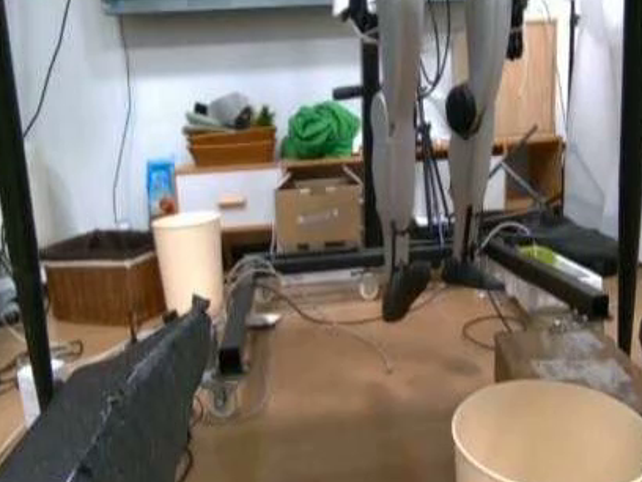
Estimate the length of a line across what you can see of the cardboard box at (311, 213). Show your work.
True size ≈ 34.8 cm
Edge pixels: (276, 216), (361, 211)
Size in the image = √((361 − 276)² + (216 − 211)²) = 85 px
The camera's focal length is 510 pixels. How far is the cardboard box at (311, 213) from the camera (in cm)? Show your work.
Depth = focal length × true size ÷ size in the image = 510 × 34.8 ÷ 85 = 208.8 cm
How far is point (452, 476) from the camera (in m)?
1.004
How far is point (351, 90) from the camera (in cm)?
184.1
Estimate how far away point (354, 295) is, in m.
1.998
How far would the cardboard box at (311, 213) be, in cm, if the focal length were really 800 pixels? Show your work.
Depth = focal length × true size ÷ size in the image = 800 × 34.8 ÷ 85 = 327.5 cm
